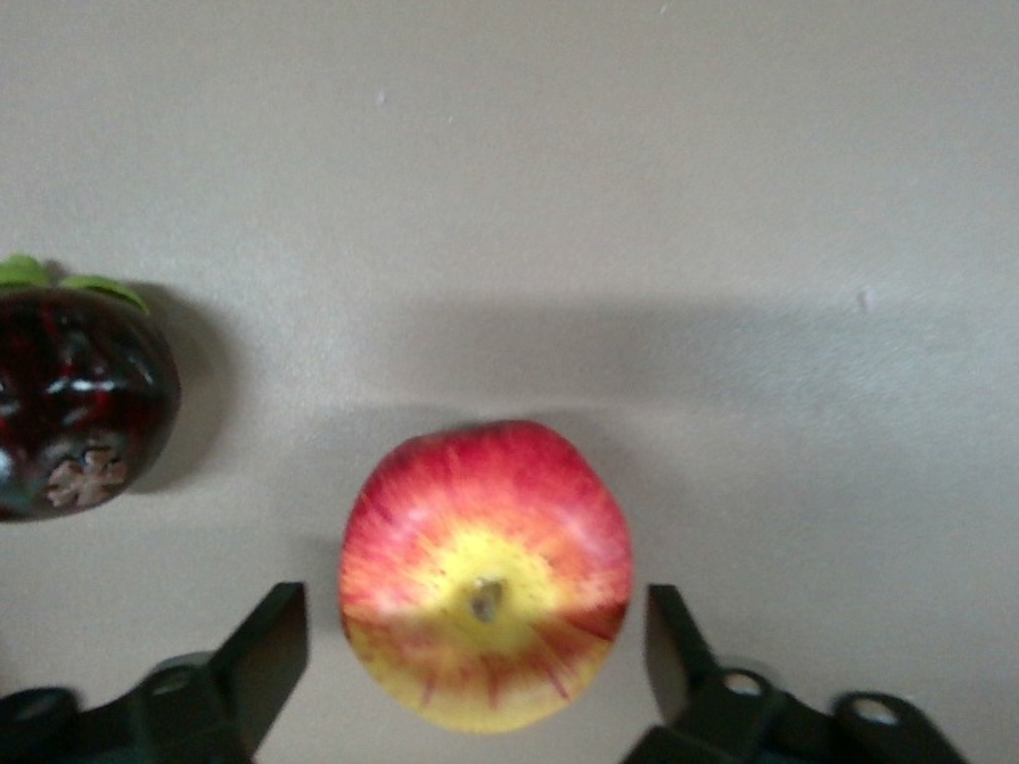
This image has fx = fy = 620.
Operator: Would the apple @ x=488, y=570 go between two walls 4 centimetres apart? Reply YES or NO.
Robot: NO
